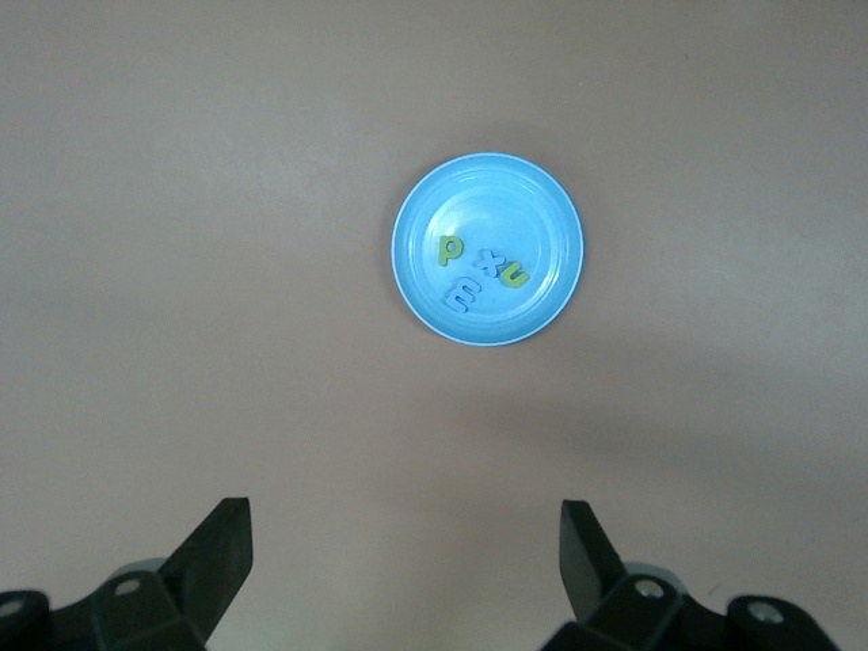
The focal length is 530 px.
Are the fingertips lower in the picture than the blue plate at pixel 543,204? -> Yes.
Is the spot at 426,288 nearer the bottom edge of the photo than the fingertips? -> No.
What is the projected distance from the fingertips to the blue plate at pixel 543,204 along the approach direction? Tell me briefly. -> Roughly 40.1 centimeters.
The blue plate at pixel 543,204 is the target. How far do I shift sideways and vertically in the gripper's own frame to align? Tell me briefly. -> Shift 11.9 centimeters right and 16.1 centimeters up.
